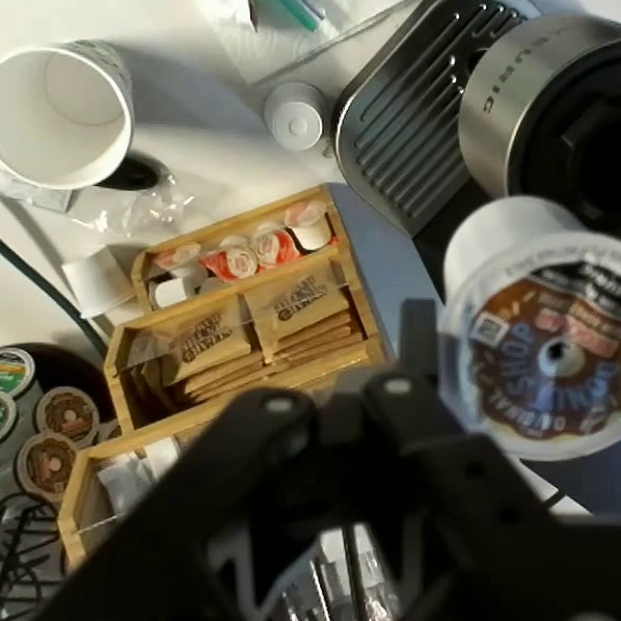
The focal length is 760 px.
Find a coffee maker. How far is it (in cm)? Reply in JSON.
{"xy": [540, 90], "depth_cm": 33.9}
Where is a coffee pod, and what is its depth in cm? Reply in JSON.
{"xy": [561, 341], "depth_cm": 15.2}
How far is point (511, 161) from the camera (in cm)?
35.1
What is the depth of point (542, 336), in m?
0.151
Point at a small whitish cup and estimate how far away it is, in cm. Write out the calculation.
Location: (296, 117)
Opposite edges: (294, 82), (294, 152)
Apparent size = 152 - 82 = 70 px
Actual size ≈ 5.6 cm
Depth = focal length · actual size / apparent size = 760 · 5.6 / 70 = 60.8 cm
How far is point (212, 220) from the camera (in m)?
0.640
